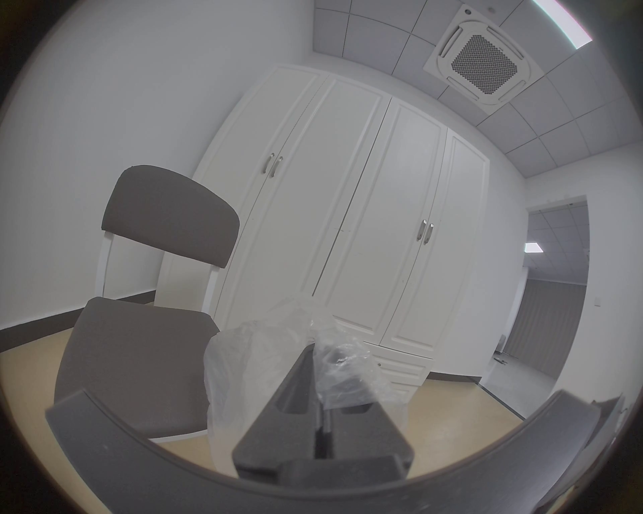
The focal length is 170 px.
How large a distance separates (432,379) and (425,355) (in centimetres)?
110.3

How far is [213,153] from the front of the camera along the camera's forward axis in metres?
0.716

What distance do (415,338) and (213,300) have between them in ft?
3.349

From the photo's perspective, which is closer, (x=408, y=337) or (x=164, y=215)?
(x=164, y=215)

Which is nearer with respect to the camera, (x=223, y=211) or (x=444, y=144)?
(x=223, y=211)

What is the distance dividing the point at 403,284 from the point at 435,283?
0.620ft

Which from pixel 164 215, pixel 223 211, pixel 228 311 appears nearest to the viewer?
pixel 164 215

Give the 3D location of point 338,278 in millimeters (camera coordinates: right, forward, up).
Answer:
(76, 760, -94)

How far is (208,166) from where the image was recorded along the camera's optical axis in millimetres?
717

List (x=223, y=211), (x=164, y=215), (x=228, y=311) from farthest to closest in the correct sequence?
(x=228, y=311) → (x=223, y=211) → (x=164, y=215)

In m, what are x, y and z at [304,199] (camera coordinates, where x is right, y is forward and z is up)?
(-0.075, 0.744, 0.256)

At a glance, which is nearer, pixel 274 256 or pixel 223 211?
pixel 223 211

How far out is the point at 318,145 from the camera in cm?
74.0

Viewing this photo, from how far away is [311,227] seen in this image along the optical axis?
74.9cm

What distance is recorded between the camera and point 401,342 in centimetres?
78.2

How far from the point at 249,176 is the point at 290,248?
395 mm

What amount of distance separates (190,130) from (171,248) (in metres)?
0.843

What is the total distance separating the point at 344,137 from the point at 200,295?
1042 millimetres

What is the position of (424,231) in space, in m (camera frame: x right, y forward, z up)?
(0.507, 0.774, 0.128)

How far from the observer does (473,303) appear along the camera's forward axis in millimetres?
1387

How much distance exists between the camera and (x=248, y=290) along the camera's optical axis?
2.436ft

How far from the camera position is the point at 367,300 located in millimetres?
770

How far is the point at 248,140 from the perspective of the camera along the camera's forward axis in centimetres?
72.4
